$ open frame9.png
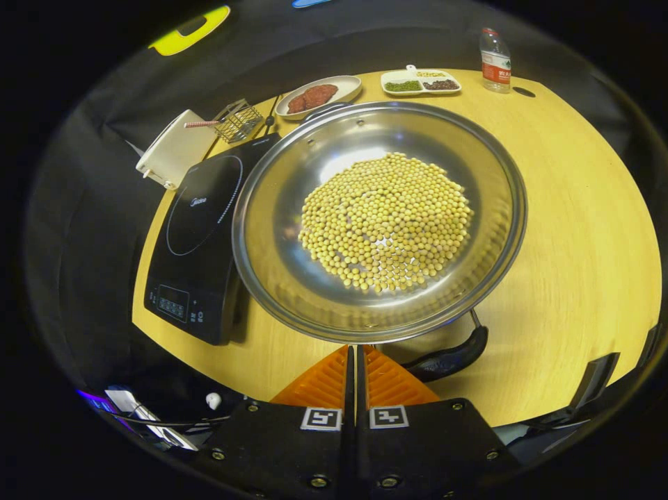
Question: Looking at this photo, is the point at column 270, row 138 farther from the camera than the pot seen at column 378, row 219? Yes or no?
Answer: yes

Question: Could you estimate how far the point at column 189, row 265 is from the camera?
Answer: ~264 mm

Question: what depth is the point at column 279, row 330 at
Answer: ~254 mm

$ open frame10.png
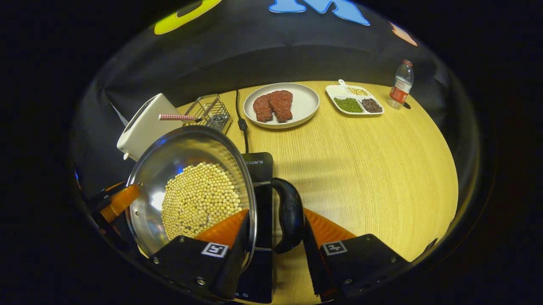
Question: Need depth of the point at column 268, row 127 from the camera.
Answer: ~316 mm

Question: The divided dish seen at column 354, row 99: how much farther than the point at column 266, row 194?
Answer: ~132 mm

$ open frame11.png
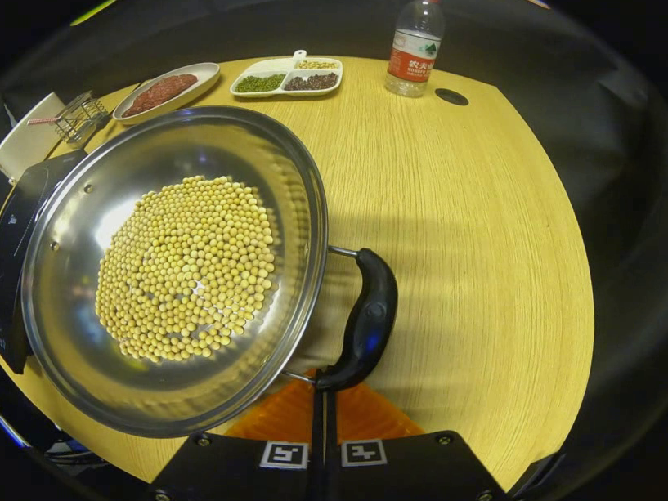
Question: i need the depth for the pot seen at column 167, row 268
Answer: ~180 mm

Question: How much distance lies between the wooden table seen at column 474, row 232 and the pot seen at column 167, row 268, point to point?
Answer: ~263 mm

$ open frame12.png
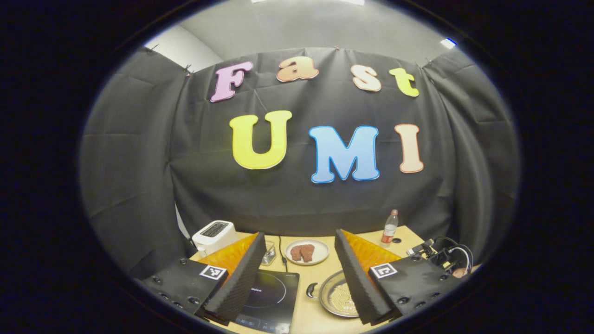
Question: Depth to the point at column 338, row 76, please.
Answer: ~722 mm

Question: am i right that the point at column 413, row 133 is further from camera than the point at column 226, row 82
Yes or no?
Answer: no

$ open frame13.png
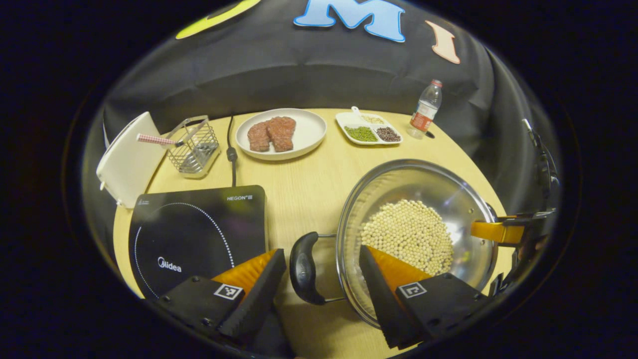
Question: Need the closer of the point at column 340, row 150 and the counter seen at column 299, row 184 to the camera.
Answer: the counter seen at column 299, row 184

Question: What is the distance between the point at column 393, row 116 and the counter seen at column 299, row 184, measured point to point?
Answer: ~460 mm

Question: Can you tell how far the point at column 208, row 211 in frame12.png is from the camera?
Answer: ~816 mm

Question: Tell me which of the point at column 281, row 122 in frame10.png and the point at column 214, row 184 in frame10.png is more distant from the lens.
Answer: the point at column 281, row 122 in frame10.png

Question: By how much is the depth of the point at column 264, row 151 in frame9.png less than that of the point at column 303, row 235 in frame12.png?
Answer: 483 mm

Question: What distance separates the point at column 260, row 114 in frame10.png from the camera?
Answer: ~338 mm

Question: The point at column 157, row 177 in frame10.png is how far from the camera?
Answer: ~190 mm

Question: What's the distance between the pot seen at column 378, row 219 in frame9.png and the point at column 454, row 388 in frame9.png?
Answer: ~210 mm

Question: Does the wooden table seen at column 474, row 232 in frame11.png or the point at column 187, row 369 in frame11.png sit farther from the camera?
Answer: the wooden table seen at column 474, row 232 in frame11.png

